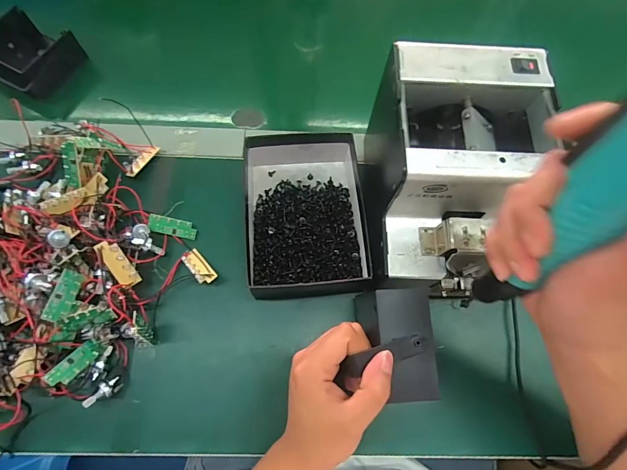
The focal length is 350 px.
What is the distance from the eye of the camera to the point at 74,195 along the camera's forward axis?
342mm

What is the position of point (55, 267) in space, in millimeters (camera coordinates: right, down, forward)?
(-230, 29, 314)

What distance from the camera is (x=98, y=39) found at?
65.9 centimetres

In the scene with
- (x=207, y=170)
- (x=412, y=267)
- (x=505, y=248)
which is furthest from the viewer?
(x=207, y=170)

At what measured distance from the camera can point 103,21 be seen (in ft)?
2.08

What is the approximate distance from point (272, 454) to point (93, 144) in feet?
1.10

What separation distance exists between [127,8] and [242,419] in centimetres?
69.9

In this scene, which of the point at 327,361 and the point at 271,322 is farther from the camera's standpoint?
the point at 271,322

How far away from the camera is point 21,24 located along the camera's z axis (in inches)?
17.95

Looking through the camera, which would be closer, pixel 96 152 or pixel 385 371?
pixel 385 371

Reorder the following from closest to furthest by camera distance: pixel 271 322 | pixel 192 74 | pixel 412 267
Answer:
pixel 412 267 < pixel 271 322 < pixel 192 74

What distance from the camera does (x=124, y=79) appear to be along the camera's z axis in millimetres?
721

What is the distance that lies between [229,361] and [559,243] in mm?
279

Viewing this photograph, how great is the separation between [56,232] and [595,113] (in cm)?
38.3

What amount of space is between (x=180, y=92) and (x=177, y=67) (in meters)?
0.06

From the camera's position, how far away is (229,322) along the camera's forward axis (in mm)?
340

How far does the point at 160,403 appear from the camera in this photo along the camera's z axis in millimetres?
318

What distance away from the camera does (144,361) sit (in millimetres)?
328

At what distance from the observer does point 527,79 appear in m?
0.27

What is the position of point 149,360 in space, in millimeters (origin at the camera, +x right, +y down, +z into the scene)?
(-154, 117, 329)

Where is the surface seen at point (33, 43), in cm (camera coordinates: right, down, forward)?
(-37.7, -25.8, 47.7)

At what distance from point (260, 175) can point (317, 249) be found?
11.2cm
